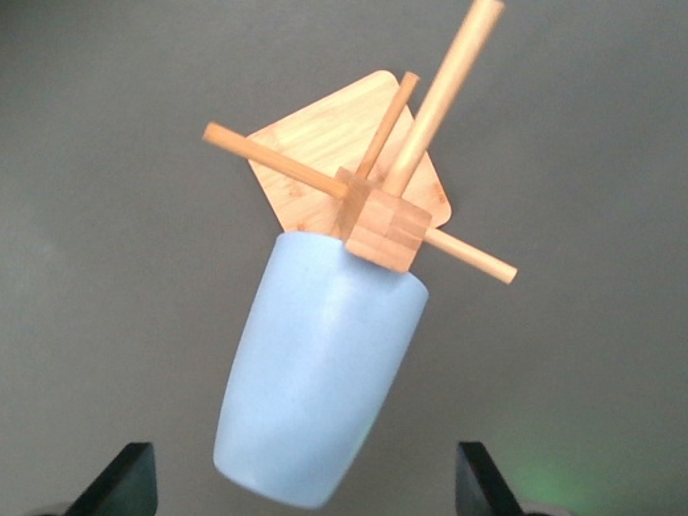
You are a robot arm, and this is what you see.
real distance the cup near [320, 384] to the spot at pixel [100, 151] (millimeters) ... 402
farther from viewpoint the cup near [320, 384] vs the spot at pixel [43, 108] ... spot at pixel [43, 108]
the spot at pixel [28, 374] camera range (millimeters) ... 539
the spot at pixel [686, 322] z-depth (millimeters) ... 562
point-to-point distance the spot at pixel [686, 322]–the spot at pixel [28, 374] (millimeters) ... 718
the spot at pixel [389, 486] range from camera (millimeters) ... 585
